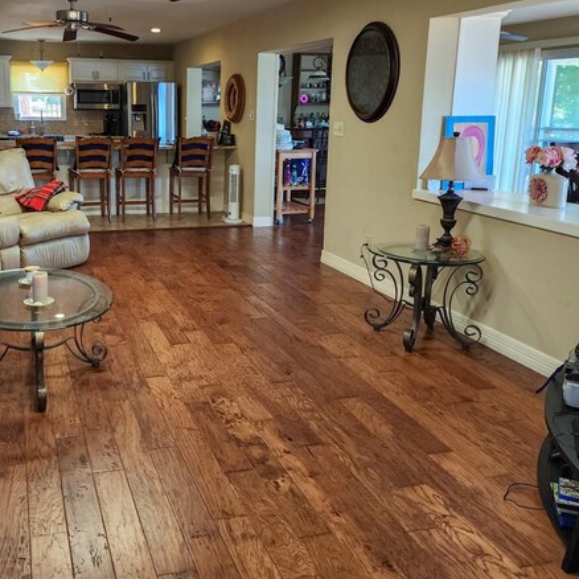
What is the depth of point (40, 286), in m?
2.914
